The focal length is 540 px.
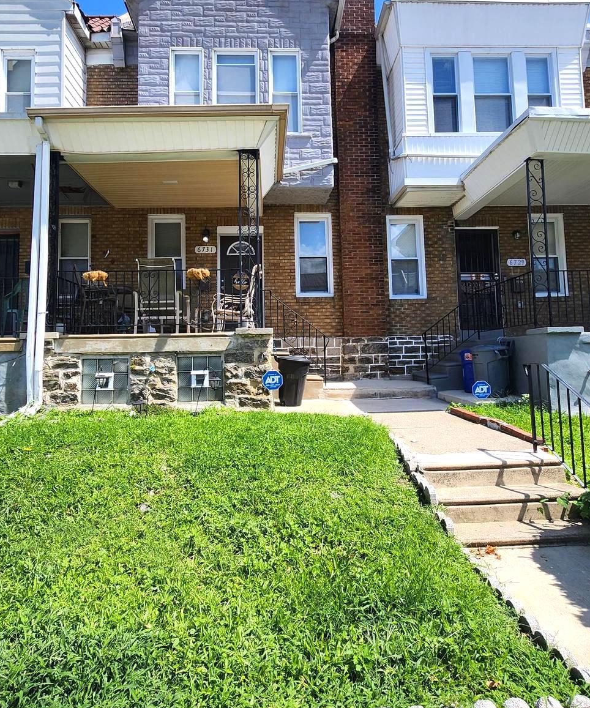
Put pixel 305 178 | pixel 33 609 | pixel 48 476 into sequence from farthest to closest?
pixel 305 178
pixel 48 476
pixel 33 609

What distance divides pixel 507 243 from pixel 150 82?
8596mm

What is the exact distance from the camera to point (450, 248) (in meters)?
12.1

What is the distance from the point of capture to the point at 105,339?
306 inches

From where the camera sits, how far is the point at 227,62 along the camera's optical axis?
1120cm

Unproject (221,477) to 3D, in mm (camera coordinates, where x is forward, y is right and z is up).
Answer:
(4816, -652, -1094)

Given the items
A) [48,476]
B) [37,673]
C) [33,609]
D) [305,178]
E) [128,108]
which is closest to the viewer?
[37,673]

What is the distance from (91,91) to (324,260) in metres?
6.49

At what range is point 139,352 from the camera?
25.6 feet

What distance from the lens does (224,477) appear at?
4.82 m

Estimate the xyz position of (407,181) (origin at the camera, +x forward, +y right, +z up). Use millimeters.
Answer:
(10993, 2324, 3564)

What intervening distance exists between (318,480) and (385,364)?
23.9 feet

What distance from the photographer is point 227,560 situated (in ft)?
12.1

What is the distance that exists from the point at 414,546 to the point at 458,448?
8.18ft

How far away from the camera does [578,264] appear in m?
12.3

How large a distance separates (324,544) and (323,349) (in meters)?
7.77

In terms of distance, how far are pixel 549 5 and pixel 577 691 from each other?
43.2 feet

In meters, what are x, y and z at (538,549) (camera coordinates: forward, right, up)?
(4.53, 2.00, -1.60)

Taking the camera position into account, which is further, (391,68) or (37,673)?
(391,68)

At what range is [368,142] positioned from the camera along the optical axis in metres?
12.0

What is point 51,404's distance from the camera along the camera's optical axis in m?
7.72

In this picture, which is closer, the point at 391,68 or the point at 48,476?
the point at 48,476

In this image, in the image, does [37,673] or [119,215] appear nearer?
[37,673]
